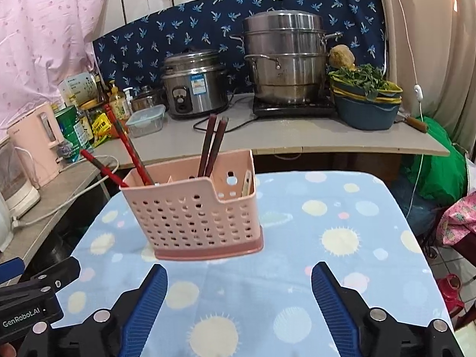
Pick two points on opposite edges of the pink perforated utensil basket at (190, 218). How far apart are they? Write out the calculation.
Physical span ≈ 16.0 cm
Edges: (184, 158), (200, 260)
Apparent span = √((200 - 184)² + (260 - 158)²) = 103 px
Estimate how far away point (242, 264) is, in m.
0.351
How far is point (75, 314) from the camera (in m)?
0.300
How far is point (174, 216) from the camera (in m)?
0.324
